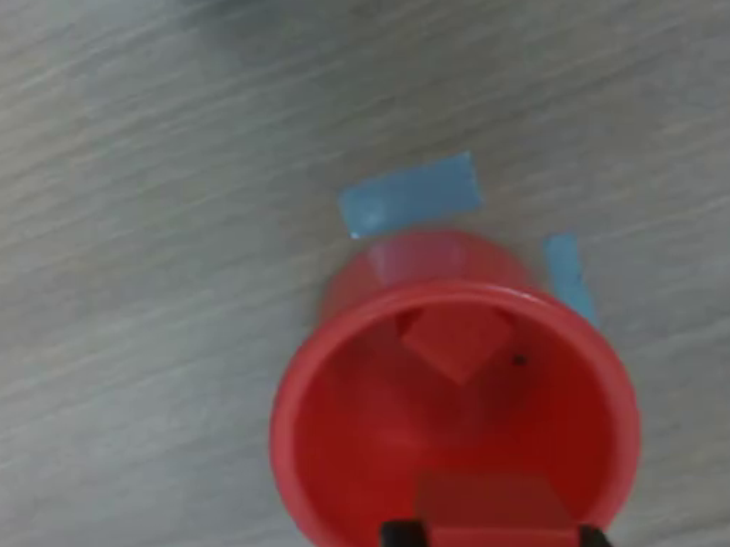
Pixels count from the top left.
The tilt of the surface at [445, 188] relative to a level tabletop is 1°.
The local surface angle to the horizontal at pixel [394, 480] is 90°.
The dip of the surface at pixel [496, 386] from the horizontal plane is 7°.
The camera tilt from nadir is 20°.
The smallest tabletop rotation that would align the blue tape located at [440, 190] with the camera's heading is 76°.
